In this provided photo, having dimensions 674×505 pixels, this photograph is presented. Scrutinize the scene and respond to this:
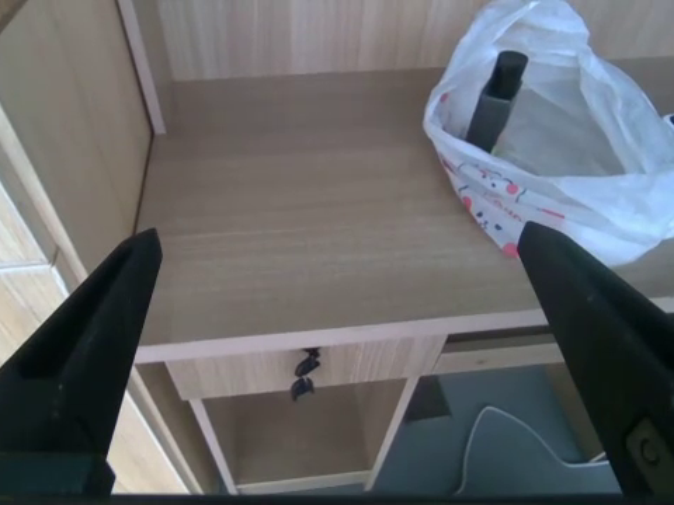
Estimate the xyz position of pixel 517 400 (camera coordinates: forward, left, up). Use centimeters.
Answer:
(114.7, -42.7, -35.5)

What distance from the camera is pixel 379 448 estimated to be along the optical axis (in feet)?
2.606

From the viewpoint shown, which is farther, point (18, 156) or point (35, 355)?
point (18, 156)

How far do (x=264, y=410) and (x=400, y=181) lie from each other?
578mm

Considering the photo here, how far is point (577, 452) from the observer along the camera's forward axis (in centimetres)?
108.7

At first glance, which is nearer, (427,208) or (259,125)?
(427,208)

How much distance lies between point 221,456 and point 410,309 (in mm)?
452

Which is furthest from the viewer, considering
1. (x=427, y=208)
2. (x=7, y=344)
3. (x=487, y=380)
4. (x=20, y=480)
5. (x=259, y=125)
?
(x=487, y=380)

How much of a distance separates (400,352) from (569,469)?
2.612 feet

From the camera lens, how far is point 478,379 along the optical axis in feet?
3.867

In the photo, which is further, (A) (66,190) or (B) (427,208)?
(B) (427,208)

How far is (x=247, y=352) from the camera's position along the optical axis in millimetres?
458

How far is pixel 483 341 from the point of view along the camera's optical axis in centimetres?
53.2

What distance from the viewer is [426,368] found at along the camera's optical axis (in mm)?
547

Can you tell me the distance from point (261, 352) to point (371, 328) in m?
0.113

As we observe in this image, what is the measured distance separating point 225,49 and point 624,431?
71.4cm

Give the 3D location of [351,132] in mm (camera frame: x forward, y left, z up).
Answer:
(630, -18, 159)

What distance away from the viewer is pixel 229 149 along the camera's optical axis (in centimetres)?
58.9

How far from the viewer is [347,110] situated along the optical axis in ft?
2.172

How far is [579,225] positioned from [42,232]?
44.4 centimetres

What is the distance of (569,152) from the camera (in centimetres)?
60.4

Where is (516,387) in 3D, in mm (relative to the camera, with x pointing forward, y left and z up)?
(1168, -431, -331)

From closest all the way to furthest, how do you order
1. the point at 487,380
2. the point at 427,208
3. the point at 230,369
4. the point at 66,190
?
the point at 66,190 < the point at 230,369 < the point at 427,208 < the point at 487,380
